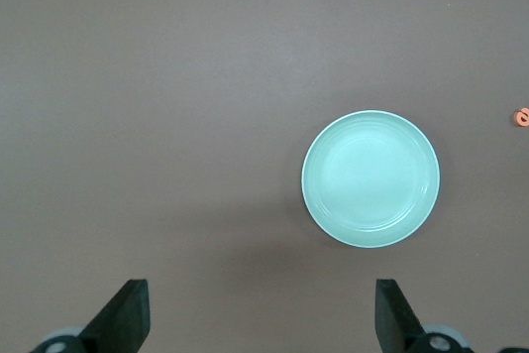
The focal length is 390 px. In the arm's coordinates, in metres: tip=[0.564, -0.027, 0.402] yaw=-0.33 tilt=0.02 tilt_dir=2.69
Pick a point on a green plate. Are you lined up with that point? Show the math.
Green plate: pixel (370, 178)
Going straight down, the gripper lands at: (286, 160)
Gap right in the picture ≈ 0.124 m
Gap up in the picture ≈ -0.028 m
Picture right, in the arm's axes = (cos(yaw), sin(yaw)) = (cos(-0.33), sin(-0.33)) = (0.946, -0.324)
Picture up, in the arm's axes = (-sin(yaw), cos(yaw)) = (0.324, 0.946)
Move = gap right × picture right + gap up × picture up = 0.124 × (0.946, -0.324) + (-0.028) × (0.324, 0.946) = (0.108, -0.067) m
New position = tip + move = (0.564, -0.027) + (0.108, -0.067) = (0.672, -0.094) m
Length of the move = √(0.108² + (-0.067)²) = 0.127 m
Lined up (within 0.02 m)? 0.127 ≥ 0.02, so no
